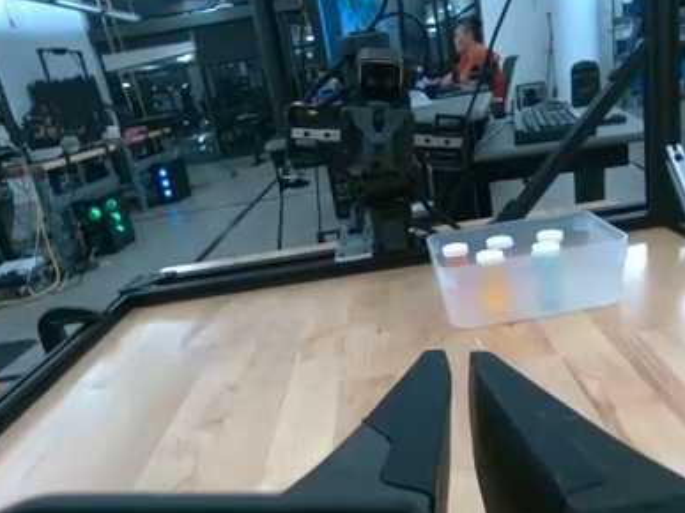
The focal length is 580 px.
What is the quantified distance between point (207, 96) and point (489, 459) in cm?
531.8

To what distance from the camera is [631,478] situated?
5.6 cm

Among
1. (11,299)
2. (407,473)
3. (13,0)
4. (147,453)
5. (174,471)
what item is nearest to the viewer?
(407,473)

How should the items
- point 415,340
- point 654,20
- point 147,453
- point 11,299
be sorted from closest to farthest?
point 147,453 < point 415,340 < point 654,20 < point 11,299

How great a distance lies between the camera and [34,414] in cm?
54.6

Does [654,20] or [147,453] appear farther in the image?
[654,20]

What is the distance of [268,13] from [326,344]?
74.9cm

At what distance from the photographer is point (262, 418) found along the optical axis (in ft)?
1.512

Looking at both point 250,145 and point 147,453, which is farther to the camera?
point 250,145

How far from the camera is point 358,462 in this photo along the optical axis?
0.064 metres

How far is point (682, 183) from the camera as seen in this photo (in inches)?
26.19

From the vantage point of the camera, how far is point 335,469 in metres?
0.063

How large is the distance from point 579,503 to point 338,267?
0.709 metres

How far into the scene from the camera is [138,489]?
40.4 centimetres

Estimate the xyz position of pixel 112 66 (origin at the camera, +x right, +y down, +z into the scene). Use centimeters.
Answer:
(-188.7, -157.3, 504.5)

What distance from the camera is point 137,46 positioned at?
499.9 centimetres

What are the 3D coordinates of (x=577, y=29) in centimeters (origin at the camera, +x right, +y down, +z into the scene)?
(167.6, -162.0, 396.1)

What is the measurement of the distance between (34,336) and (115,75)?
8.508 ft

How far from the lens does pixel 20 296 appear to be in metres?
4.098

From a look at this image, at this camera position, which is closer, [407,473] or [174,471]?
[407,473]

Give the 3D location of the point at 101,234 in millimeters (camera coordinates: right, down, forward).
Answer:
(-1793, -160, 4546)

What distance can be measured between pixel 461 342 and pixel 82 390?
36.7 cm

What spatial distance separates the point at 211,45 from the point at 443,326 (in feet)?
16.127
